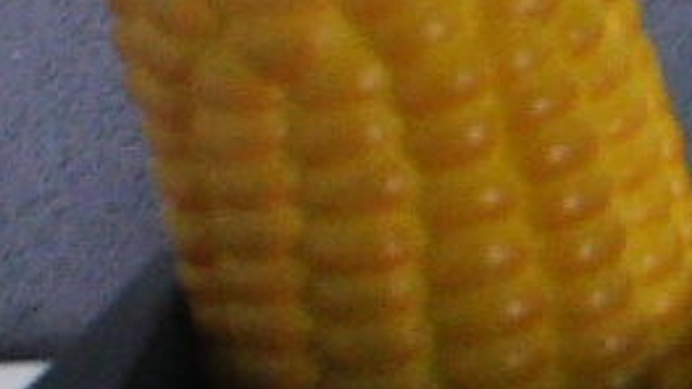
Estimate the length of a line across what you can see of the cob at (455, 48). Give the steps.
Physical size ~ 4.0 cm
Endpoints: (145, 125), (639, 4)
Size in the image = sqrt((639 - 145)**2 + (125 - 4)**2) = 509 px
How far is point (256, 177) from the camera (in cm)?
9.4
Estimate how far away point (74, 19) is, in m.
0.484
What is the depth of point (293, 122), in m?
0.092
